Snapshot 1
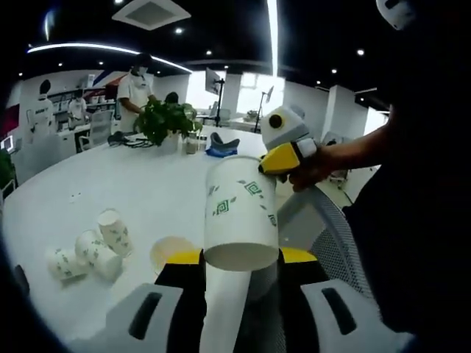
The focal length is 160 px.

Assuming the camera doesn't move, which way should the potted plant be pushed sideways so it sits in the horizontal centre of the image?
right
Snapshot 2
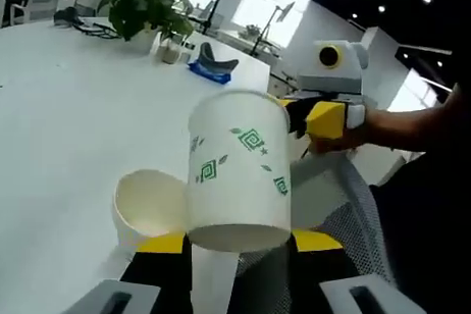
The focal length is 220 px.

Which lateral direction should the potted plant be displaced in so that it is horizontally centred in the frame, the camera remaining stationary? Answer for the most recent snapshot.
right
